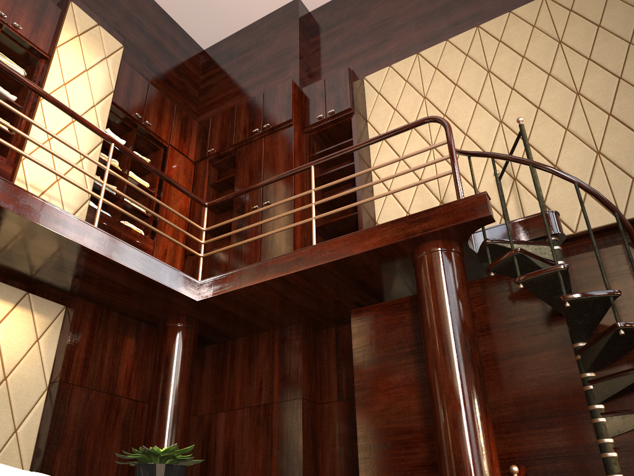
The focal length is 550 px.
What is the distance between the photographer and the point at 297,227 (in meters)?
4.78

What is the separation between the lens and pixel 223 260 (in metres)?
5.01

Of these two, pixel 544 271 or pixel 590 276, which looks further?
pixel 590 276

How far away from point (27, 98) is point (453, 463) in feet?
13.2

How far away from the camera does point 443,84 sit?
5.09 metres

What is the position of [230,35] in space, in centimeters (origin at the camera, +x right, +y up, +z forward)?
(-111, 259, 704)

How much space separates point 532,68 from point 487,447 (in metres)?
3.26

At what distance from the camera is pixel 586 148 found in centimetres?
409

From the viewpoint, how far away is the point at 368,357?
12.1 feet

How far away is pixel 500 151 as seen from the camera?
14.6 ft

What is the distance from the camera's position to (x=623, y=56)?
424 centimetres

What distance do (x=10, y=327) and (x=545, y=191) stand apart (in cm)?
385

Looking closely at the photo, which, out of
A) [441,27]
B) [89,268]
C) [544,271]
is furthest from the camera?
[441,27]

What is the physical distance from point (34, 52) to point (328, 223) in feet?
9.18

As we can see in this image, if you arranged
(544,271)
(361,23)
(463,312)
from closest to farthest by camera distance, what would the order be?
(544,271)
(463,312)
(361,23)

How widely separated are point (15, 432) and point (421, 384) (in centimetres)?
254

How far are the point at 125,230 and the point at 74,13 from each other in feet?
6.48

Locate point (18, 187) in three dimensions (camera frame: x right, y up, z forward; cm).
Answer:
(-165, 28, 304)

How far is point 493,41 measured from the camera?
499 cm

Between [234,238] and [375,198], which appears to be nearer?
[375,198]

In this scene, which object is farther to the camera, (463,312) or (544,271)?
(463,312)

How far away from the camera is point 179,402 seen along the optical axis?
402 cm

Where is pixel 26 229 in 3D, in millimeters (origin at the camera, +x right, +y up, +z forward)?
(-1658, 48, 3138)
